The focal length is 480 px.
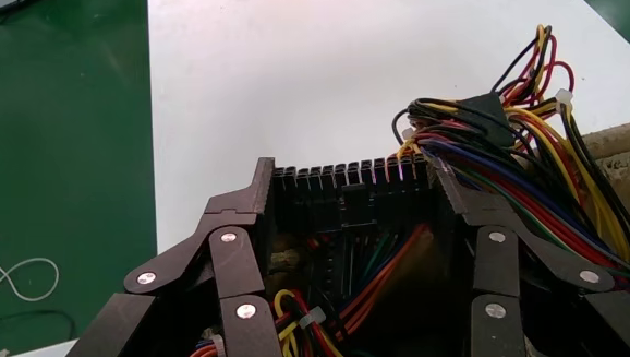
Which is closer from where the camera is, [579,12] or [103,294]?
[579,12]

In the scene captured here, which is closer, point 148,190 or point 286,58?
point 286,58

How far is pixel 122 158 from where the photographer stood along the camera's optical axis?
5.338 ft

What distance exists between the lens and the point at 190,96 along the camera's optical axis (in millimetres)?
643

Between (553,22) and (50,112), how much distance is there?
179.9 centimetres

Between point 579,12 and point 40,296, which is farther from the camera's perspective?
point 40,296

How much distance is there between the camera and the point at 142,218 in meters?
1.470

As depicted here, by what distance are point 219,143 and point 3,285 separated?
1.216 m

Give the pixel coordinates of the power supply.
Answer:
(350, 205)

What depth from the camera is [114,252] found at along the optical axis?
1.420 metres

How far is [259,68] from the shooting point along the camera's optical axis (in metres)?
0.652

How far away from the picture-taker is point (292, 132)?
57.6cm

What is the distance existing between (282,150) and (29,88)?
5.916ft

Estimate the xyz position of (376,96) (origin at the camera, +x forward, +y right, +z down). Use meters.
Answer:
(0.586, 0.076, -0.101)

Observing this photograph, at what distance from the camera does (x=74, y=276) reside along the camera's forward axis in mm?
1395

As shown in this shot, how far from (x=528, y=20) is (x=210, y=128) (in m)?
0.436

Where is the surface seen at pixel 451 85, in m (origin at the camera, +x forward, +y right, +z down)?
(0.573, 0.166, -0.113)

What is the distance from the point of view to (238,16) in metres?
0.726
